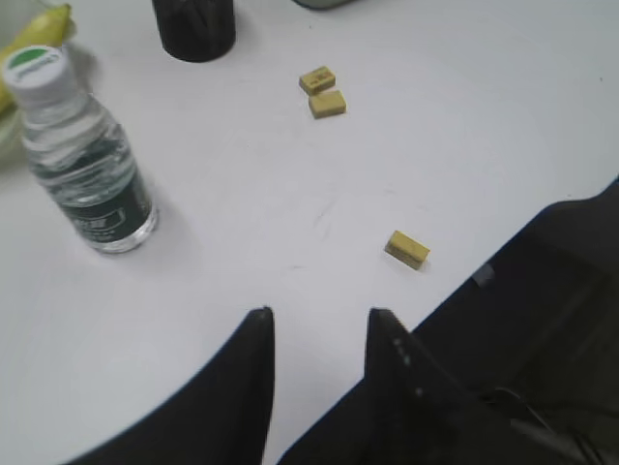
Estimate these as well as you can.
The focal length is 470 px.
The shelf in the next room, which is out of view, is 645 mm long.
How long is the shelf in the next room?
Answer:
645 mm
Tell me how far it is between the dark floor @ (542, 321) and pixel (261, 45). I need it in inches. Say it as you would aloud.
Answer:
thirty-five inches
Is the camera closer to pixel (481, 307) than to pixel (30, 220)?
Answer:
no
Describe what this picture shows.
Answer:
A dark two-fingered gripper reaches over a white table that has a clear plastic bottle, a black object, something yellow and a few small tan blocks on it, with a dark area beyond the table's edge.
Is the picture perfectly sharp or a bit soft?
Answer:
A bit soft
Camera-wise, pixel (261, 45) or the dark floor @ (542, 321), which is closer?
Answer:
pixel (261, 45)
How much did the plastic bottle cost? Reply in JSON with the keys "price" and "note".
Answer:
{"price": null, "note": "The photo can't show what the bottle cost."}
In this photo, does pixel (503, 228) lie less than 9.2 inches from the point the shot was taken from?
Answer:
no
